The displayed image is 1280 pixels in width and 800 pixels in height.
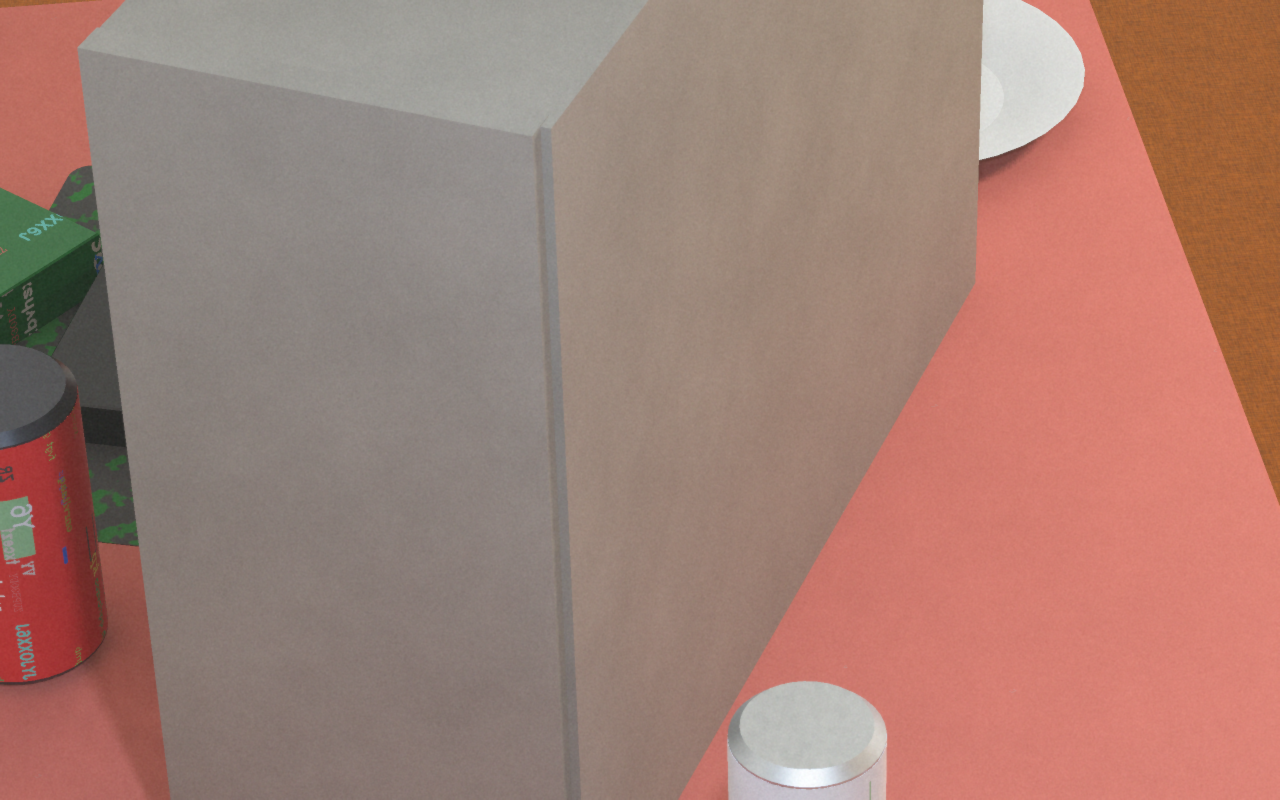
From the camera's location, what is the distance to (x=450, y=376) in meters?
1.328

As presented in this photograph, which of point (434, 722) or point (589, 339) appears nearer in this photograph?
point (589, 339)

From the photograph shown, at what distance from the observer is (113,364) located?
5.698ft

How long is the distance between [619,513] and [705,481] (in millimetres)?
92

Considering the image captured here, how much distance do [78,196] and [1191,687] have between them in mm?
592

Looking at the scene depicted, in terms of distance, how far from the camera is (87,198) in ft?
6.161

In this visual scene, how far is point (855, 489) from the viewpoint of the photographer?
168.6cm

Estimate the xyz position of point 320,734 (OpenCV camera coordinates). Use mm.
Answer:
(-113, 118, 1448)

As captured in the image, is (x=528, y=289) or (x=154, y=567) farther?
(x=154, y=567)

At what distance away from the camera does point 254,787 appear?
147.7 centimetres

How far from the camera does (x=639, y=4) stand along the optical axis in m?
1.322

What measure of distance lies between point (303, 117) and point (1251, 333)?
204.6cm

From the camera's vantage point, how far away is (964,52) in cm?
170.9

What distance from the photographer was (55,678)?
160.4 centimetres

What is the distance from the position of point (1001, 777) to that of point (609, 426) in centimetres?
26.0

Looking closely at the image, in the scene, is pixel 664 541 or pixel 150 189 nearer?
pixel 150 189

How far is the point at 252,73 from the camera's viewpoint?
1293mm

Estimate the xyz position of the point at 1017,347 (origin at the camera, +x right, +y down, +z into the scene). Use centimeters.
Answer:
(16.2, -2.3, 176.6)

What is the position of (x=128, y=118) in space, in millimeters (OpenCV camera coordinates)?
(-164, -90, 1317)

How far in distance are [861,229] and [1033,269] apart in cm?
21.6

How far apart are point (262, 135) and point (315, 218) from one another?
0.106ft
